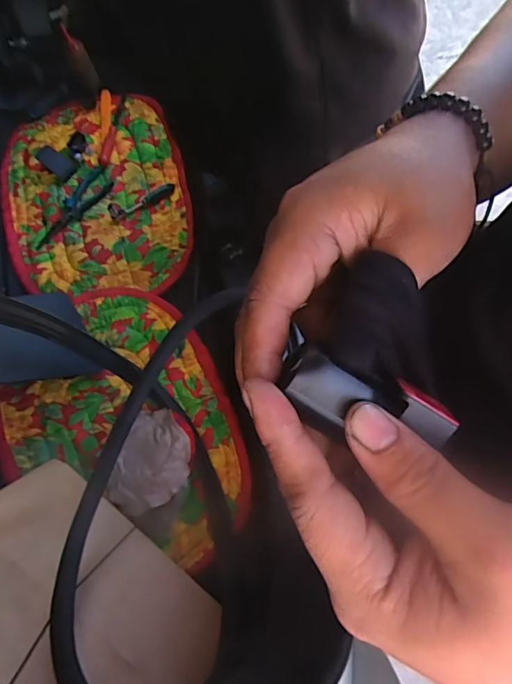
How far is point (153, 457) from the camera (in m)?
0.713
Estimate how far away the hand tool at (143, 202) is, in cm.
90.8
